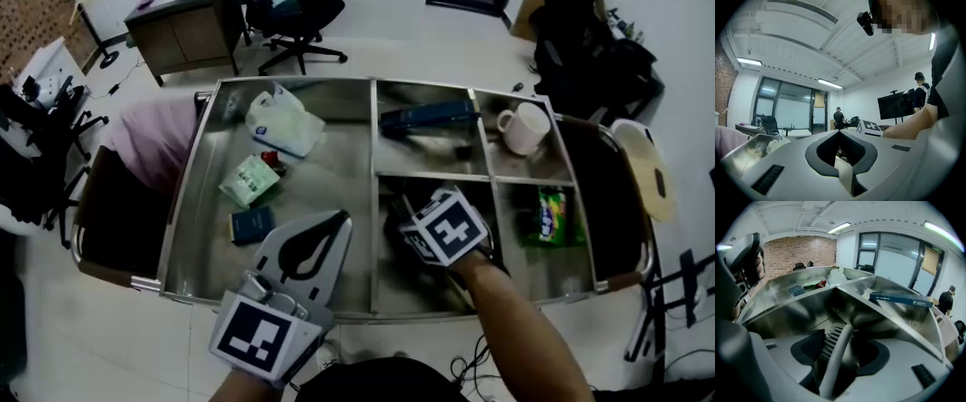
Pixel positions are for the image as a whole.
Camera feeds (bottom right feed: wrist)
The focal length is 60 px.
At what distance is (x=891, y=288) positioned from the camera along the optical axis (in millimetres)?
200

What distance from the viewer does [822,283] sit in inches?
11.63

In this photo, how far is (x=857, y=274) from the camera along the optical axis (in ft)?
1.002

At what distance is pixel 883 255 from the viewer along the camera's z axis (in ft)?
5.797

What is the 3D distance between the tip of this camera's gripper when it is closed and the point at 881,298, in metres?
0.176

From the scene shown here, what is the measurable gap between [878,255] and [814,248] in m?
3.145

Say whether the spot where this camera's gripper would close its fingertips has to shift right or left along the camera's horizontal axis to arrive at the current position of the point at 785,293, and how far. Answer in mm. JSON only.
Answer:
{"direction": "left", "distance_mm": 288}

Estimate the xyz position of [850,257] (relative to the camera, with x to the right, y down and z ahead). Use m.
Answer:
(0.549, -2.270, 2.661)

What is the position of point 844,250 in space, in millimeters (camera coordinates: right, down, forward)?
(237, -2787, 2709)

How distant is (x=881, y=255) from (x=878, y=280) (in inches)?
113.16

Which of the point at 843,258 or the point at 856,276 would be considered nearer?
the point at 856,276

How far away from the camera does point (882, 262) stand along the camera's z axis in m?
1.942

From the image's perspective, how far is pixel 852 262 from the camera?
9.053 ft

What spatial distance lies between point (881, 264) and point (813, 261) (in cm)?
334.4

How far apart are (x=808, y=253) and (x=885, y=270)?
3743 millimetres

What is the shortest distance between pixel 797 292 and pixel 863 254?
10.991 ft

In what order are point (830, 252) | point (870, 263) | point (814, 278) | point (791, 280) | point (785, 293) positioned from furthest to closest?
point (830, 252) → point (870, 263) → point (814, 278) → point (791, 280) → point (785, 293)

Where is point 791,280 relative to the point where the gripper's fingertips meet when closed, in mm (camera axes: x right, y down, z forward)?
(-299, -180, 198)

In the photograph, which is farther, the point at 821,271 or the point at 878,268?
the point at 878,268

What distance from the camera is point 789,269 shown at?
86.40 inches

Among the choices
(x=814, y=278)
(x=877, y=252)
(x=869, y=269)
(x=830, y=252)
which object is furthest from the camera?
(x=830, y=252)

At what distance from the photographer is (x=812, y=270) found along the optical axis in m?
0.358

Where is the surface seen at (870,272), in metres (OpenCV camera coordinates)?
(0.970, -0.923, 1.655)

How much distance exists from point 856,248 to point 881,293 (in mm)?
3417

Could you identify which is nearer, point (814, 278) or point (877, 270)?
point (814, 278)

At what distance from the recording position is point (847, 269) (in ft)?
1.107
